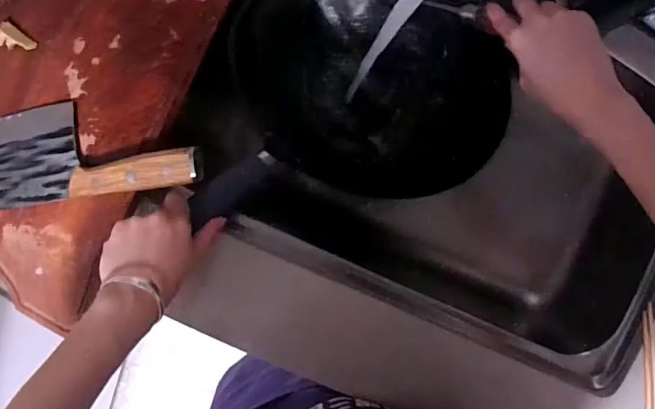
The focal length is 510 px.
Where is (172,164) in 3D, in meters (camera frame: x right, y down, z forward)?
(-0.130, -0.035, 0.411)

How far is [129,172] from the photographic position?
0.418 m

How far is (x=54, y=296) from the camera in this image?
446 millimetres

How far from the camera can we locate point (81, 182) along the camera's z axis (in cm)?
42.4

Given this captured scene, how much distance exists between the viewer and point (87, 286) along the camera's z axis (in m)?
0.448

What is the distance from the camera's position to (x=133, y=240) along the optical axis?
1.277 ft

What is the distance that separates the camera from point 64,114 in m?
0.431

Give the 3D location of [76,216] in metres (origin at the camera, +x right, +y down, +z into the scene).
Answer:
(-0.239, 0.006, 0.442)

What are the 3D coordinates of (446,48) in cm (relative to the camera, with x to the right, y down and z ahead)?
(16.0, -21.1, 64.6)

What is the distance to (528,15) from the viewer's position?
351 millimetres

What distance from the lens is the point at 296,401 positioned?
19.19 inches

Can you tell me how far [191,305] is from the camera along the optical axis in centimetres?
46.9
